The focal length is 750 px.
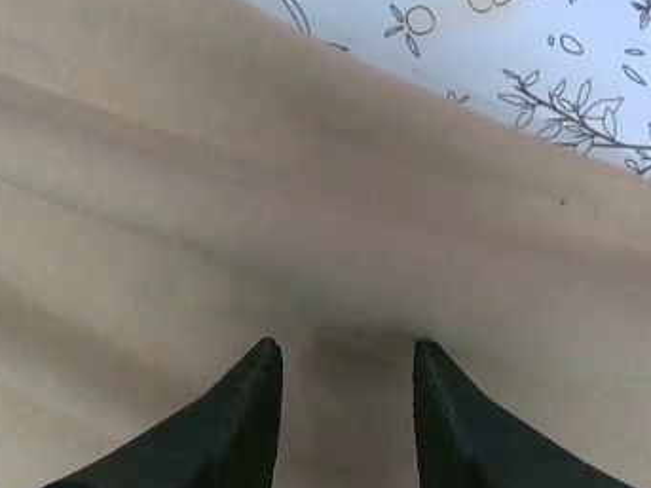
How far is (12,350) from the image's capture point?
0.159 meters

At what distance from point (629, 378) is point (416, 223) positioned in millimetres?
54

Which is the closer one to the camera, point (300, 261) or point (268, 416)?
point (268, 416)

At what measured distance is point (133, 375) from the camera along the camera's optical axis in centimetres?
16.3

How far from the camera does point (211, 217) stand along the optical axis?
0.153 metres

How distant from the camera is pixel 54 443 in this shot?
6.72 inches

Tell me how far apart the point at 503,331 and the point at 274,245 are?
5.0 centimetres

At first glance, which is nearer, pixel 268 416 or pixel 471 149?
pixel 268 416

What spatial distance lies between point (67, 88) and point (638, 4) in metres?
0.117

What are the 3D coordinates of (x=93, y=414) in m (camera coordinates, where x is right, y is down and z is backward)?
(-0.050, 0.037, -0.161)

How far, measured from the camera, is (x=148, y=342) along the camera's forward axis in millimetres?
165

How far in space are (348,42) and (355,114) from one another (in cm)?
1.5

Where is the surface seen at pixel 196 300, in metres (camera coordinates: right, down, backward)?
(-0.028, 0.012, -0.163)

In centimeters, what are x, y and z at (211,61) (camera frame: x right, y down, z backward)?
(-2.3, -3.7, -15.2)

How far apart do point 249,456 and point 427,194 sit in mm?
72

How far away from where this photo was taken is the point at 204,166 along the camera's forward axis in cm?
15.4

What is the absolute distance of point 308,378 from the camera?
16.3 centimetres

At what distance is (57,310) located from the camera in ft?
0.536

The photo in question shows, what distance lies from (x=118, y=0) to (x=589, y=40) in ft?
0.310

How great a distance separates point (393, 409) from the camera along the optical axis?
0.533ft
